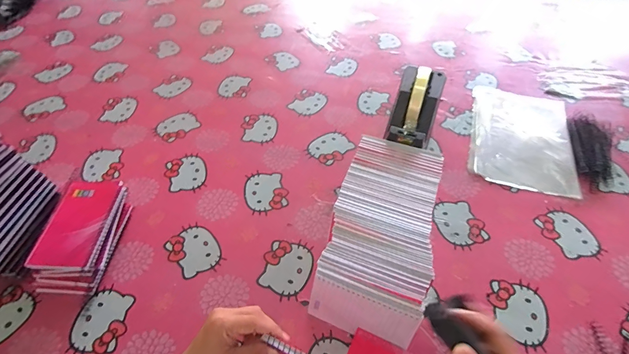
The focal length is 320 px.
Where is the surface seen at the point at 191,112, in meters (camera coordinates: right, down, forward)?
(-0.261, -0.137, 0.691)

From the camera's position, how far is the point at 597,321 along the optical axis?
16.67 inches

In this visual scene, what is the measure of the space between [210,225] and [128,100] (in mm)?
399

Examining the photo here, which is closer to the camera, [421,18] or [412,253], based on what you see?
[412,253]

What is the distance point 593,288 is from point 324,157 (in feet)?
1.464

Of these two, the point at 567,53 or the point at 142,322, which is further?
the point at 567,53

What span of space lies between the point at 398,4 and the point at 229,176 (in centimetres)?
79.7

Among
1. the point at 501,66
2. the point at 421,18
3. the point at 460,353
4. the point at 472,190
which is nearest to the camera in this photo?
the point at 460,353

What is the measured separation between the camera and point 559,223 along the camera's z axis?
20.26 inches

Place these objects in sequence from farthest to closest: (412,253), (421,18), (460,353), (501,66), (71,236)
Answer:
(421,18) > (501,66) > (71,236) > (412,253) > (460,353)

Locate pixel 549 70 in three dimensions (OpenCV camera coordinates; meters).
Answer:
(0.549, -0.250, 0.760)

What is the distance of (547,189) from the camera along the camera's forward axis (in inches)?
21.66

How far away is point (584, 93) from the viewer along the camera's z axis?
71.2cm

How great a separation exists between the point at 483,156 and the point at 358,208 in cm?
30.0

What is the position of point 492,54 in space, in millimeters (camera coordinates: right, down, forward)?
(441, -303, 803)

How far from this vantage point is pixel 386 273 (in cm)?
40.1

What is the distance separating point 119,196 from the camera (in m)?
0.496

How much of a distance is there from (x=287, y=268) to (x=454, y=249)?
0.832 feet

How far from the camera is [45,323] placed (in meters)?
0.443

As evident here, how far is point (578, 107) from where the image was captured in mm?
661

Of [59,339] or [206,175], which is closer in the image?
[59,339]

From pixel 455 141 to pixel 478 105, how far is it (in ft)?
0.408

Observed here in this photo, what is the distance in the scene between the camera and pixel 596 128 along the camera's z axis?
61.9 cm
